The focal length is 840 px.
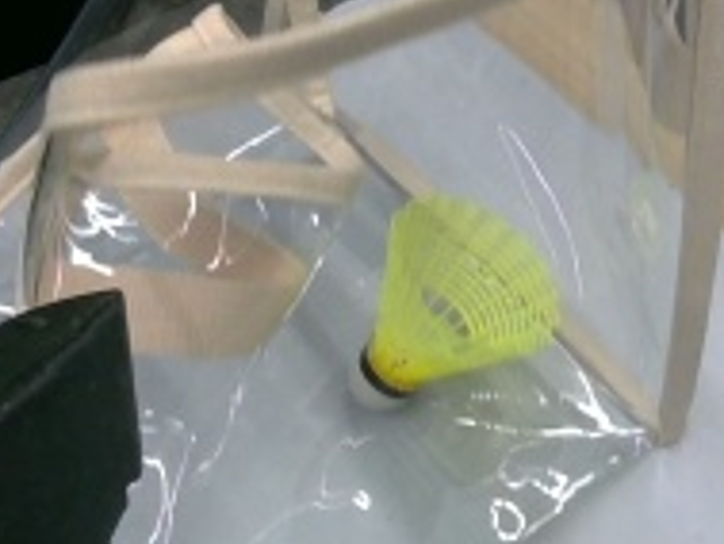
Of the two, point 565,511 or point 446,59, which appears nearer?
point 565,511

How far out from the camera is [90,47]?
30.0 cm

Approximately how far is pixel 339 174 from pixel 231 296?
51mm

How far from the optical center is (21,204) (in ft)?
1.001

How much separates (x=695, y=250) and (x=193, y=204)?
0.146 meters

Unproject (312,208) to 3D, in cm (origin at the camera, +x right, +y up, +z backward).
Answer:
(-1.5, 2.0, -27.2)

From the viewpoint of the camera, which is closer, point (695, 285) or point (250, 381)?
point (695, 285)

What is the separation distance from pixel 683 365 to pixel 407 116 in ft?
0.660

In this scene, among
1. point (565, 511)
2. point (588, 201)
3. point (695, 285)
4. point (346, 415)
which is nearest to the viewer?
point (695, 285)

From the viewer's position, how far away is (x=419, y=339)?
0.952ft

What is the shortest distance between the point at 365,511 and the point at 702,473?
12.3 centimetres

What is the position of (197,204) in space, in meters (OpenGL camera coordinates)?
(-0.048, 0.020, -0.257)

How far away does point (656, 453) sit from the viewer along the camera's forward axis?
299 mm

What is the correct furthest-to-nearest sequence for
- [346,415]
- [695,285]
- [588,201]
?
[588,201] > [346,415] > [695,285]

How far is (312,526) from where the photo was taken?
29.6cm

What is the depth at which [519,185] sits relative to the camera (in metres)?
0.377

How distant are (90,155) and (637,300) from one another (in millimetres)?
212

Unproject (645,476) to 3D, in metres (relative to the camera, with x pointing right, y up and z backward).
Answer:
(0.104, -0.075, -0.295)

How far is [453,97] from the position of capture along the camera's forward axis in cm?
41.4

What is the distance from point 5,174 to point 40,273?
0.078m

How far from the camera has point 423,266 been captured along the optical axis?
0.289m

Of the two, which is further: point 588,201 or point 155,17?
point 588,201

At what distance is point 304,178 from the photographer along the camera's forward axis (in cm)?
26.3
